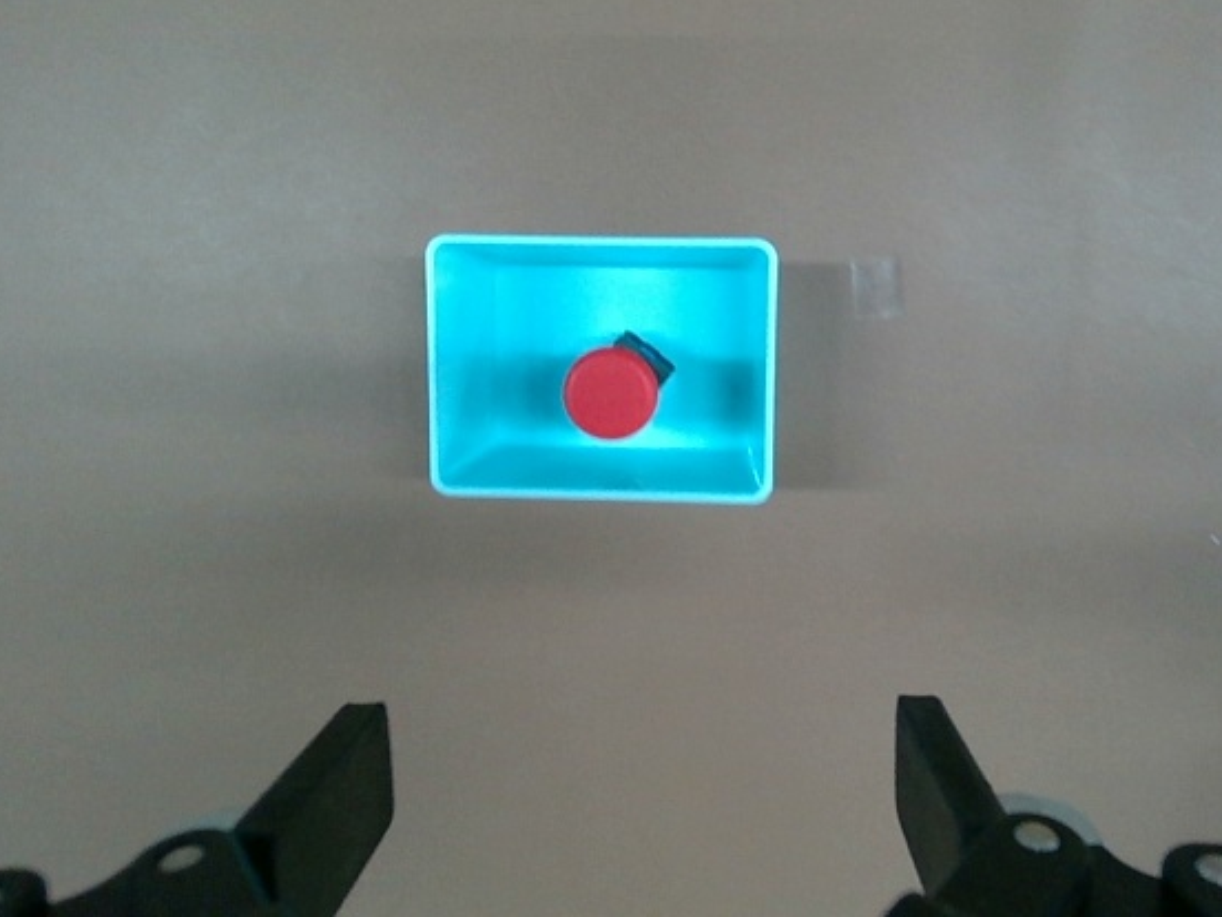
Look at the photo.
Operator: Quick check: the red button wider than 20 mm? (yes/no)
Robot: Yes.
